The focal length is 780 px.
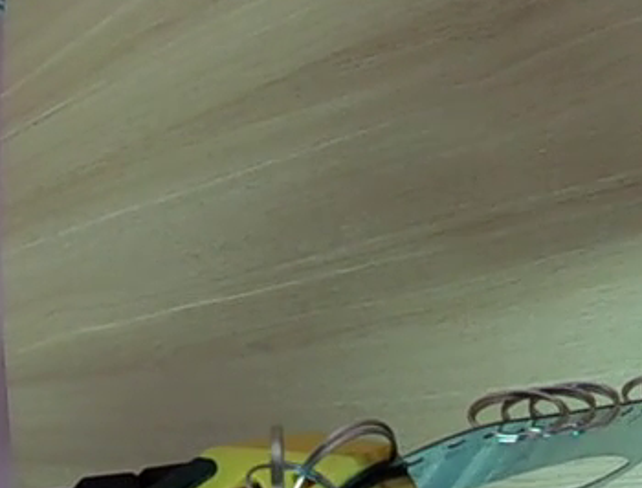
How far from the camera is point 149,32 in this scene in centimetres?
65.7

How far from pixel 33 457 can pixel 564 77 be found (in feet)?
1.936

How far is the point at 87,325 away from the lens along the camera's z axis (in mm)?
668

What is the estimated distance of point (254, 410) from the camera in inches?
21.50

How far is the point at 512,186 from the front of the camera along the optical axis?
445 millimetres

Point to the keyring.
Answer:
(551, 391)

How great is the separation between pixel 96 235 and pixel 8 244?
0.154m

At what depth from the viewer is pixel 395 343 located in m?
0.483

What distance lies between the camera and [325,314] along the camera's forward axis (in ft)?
1.696

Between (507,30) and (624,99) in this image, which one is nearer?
(624,99)

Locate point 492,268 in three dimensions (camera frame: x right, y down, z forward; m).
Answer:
(0.101, 0.015, 0.449)

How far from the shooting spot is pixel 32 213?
739 mm

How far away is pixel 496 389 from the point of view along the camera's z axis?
44.0 cm

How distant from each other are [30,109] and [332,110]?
1.290ft

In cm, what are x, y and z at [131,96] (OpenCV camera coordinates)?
(-16.7, -12.9, 66.4)

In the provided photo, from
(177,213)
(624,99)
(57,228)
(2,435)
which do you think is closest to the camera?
(624,99)

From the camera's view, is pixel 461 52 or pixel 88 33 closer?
pixel 461 52

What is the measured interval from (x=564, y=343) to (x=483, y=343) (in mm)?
51
